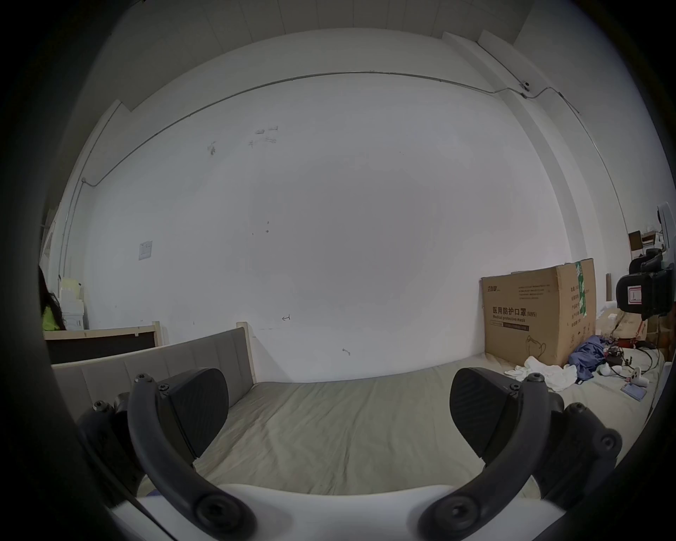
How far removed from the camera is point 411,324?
1.085m

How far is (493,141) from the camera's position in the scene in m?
1.193

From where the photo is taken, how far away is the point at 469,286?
1.089 metres

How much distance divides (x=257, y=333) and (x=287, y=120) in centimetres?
162.9

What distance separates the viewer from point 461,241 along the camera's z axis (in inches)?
44.28

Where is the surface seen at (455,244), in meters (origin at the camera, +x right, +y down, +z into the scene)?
(0.745, -0.171, 1.124)

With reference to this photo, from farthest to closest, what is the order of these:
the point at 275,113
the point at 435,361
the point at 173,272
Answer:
the point at 275,113 → the point at 173,272 → the point at 435,361

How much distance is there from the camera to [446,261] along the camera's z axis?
3.660 feet

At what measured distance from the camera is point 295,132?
1.284m

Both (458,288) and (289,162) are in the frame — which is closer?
(458,288)

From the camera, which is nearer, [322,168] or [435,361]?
[435,361]

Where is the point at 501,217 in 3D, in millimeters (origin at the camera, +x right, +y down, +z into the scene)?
(1210, -400, 1122)

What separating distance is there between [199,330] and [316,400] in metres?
0.946

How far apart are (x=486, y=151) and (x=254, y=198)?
1.897m

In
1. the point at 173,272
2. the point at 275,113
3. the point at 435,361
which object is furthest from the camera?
the point at 275,113

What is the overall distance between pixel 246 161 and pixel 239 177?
0.146 meters

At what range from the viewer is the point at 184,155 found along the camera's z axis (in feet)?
4.420

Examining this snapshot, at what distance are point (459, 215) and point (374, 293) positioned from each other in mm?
785

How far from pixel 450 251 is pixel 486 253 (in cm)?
29.5

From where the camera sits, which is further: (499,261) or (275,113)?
(275,113)

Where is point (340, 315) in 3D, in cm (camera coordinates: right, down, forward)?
(1.5, 24.9, 111.4)

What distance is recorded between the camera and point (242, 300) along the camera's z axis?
115.3cm

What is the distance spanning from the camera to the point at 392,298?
1.110m
